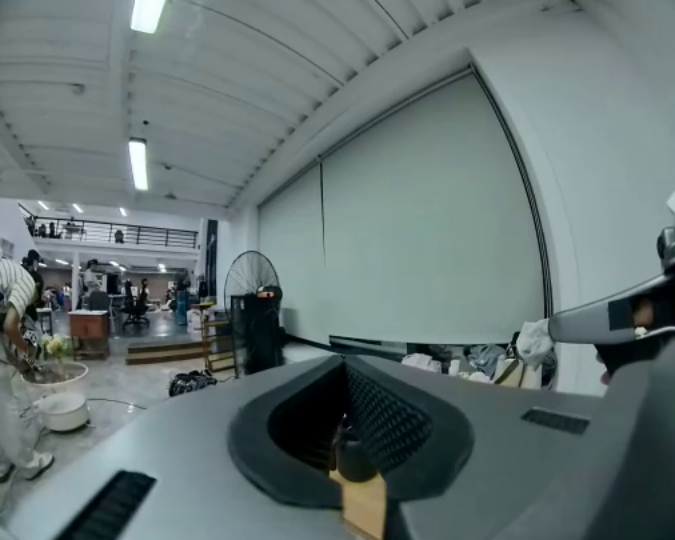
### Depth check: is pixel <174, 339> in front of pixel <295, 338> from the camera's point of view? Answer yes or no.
No

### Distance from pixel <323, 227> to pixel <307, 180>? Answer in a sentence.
The 3D distance between pixel <307, 180> and pixel <323, 227> comes to 0.72 m.

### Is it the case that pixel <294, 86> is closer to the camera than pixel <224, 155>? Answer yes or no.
Yes

